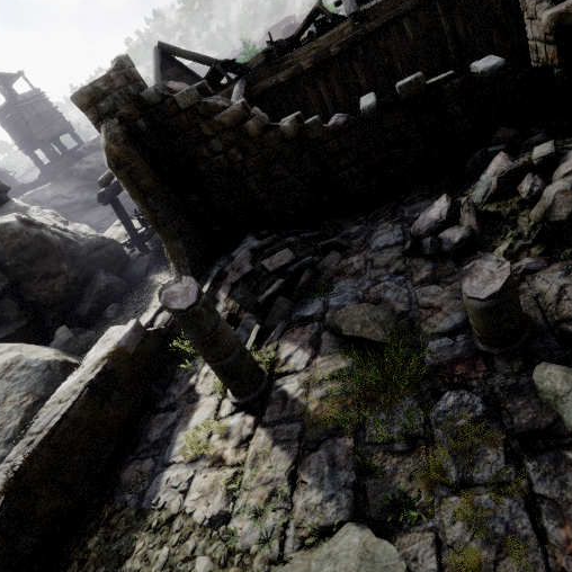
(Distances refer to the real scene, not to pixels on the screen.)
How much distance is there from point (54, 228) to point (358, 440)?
1316 centimetres

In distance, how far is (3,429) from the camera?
283 inches

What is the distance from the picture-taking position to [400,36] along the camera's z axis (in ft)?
38.2

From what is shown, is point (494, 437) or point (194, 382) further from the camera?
point (194, 382)

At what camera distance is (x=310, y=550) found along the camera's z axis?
404cm

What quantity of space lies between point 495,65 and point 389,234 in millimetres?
3918

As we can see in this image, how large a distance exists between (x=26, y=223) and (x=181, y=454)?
35.0ft

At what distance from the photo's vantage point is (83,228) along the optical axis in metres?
15.8

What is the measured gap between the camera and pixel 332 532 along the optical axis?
406 centimetres

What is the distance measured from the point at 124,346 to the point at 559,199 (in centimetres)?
764

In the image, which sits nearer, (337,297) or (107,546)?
(107,546)

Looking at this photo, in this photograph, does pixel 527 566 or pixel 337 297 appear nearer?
pixel 527 566

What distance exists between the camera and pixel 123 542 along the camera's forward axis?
5146 mm

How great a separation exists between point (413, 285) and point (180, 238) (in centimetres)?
589

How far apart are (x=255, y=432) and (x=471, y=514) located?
9.78 feet

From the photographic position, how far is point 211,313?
5.26 m

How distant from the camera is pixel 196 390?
6.86m

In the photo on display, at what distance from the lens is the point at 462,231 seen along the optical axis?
19.9ft

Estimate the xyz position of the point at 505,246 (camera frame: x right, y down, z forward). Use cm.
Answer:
(347, -65, 558)

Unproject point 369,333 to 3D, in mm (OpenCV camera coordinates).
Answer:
(1288, 706, 5544)

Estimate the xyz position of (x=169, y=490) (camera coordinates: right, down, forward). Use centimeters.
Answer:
(-166, 290, 548)

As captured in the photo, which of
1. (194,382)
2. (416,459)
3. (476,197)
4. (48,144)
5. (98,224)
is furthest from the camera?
(48,144)

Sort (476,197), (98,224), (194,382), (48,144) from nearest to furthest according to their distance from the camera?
(476,197) < (194,382) < (98,224) < (48,144)
